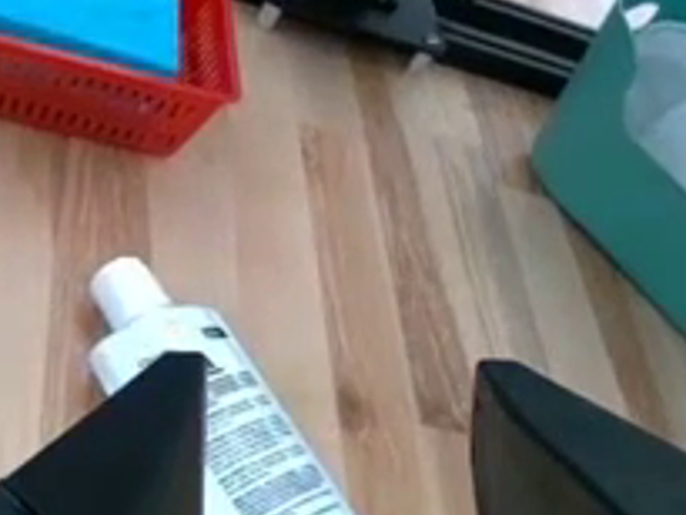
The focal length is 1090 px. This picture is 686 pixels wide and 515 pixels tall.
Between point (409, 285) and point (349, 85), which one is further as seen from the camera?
point (349, 85)

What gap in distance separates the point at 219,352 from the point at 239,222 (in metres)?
0.118

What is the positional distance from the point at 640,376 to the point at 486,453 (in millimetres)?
538

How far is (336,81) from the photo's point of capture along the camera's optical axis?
661 millimetres

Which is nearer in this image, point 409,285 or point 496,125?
point 409,285

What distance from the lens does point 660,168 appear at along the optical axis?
0.615m

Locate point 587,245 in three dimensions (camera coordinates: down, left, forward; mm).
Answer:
(-8, -146, 674)

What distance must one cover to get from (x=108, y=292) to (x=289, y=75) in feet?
0.793

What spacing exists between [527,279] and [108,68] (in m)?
0.269

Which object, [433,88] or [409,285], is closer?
[409,285]

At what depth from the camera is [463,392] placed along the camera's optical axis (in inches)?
21.36

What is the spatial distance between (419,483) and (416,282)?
12.3 cm

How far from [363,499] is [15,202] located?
203 mm

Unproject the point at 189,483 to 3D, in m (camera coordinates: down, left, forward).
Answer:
(0.019, 0.013, 0.091)

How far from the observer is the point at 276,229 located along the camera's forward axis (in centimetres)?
55.2

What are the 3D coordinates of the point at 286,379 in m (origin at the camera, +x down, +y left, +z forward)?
(0.055, 0.027, 0.494)

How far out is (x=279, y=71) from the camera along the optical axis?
0.641 m

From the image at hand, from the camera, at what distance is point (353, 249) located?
57.1 cm

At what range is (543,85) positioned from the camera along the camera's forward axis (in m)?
0.760

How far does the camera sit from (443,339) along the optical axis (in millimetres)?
561

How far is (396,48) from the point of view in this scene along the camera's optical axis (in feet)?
2.272
